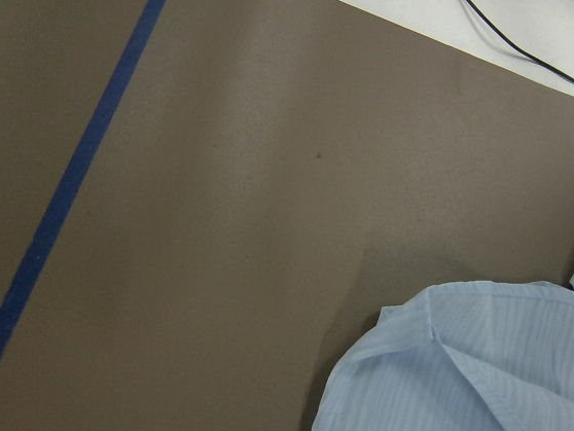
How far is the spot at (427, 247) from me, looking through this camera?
28.5 centimeters
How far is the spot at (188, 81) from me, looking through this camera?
28.3 centimeters
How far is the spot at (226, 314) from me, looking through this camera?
24.7 centimeters
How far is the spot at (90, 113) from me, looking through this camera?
26.4 centimeters
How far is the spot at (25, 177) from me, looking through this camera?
24.6 centimeters
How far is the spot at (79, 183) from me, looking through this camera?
25.1 centimeters
